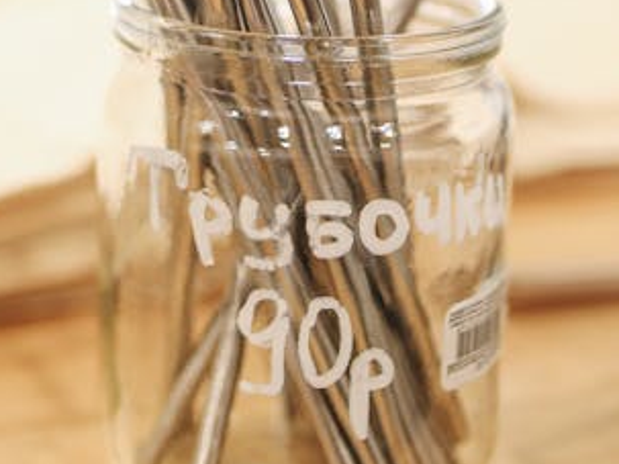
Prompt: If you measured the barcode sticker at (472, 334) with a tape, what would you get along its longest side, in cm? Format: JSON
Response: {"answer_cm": 2.7}

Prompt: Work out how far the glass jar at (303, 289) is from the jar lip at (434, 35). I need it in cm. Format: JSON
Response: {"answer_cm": 6.1}

